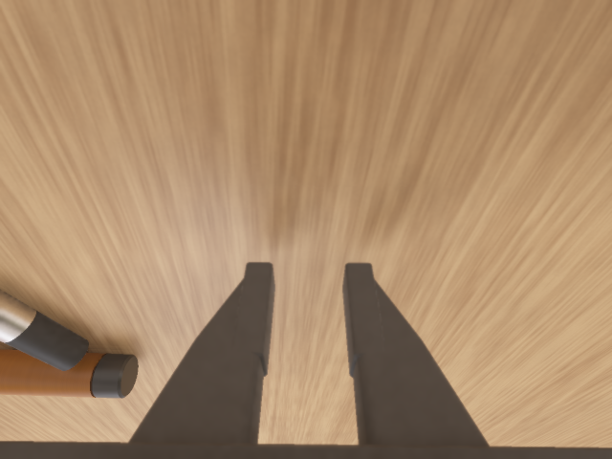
In the direction the gripper is pointing, how far off is the point at (330, 121)?
Answer:
1 cm
How much more must the gripper move forward for its fingers to be level with the point at (120, 118)?
Answer:
1 cm
Can you see if the battery is left of the fingertips?
[a] Yes [b] No
Answer:
a
In this wrist-cam shot, is the point at (135, 10) right of the fingers?
[a] Yes [b] No
Answer:
b
Relative to the hand, does the point at (120, 118) fall on the left or right?
[a] right [b] left
Answer:
b
